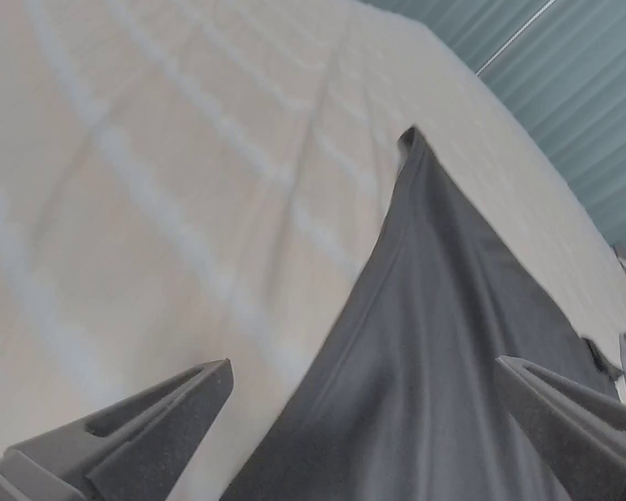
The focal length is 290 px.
Q1. Tell me the distance from the camera to the point at (460, 411).
A1. 17.0 cm

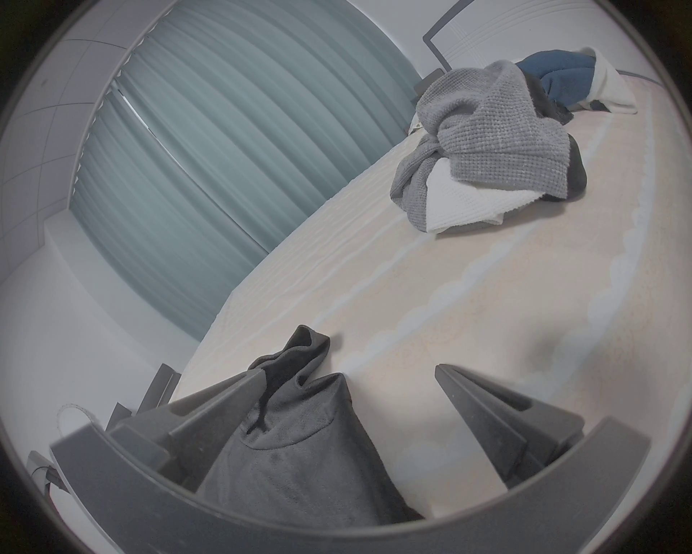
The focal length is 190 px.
Q2. Tell me the distance from the camera to the point at (443, 358).
A2. 9.2 cm

